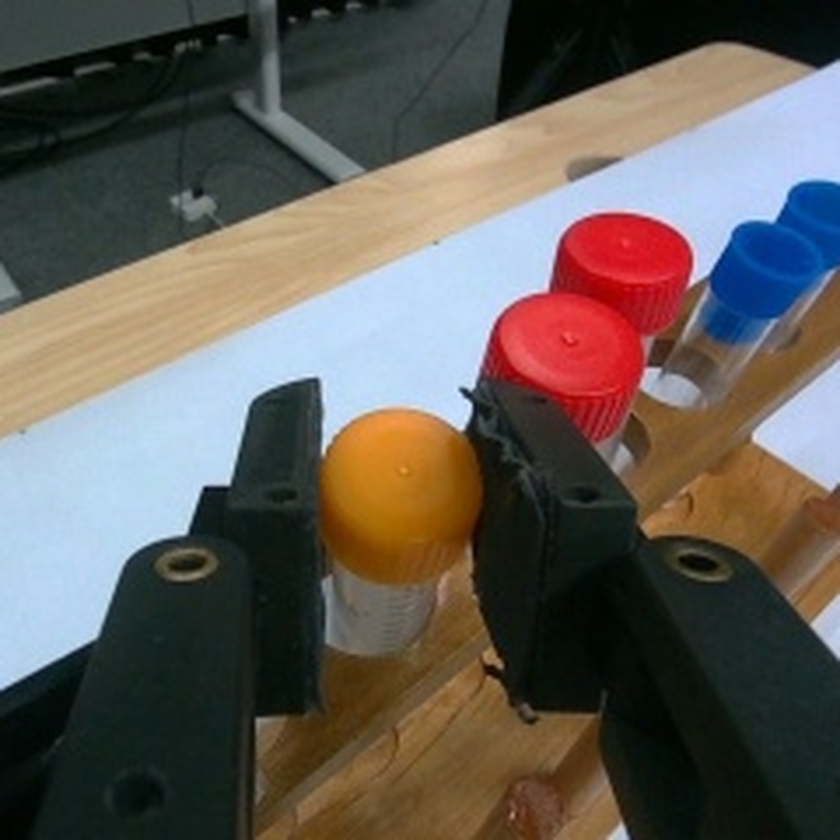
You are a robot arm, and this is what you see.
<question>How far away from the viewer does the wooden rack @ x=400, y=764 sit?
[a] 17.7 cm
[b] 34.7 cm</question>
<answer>[a]</answer>
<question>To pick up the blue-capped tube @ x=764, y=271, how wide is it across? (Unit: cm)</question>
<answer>1.4 cm</answer>
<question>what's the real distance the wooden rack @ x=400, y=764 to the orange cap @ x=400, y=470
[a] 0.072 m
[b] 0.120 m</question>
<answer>[b]</answer>
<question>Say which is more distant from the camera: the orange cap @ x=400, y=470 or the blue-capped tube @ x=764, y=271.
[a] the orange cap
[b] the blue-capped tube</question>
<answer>[b]</answer>
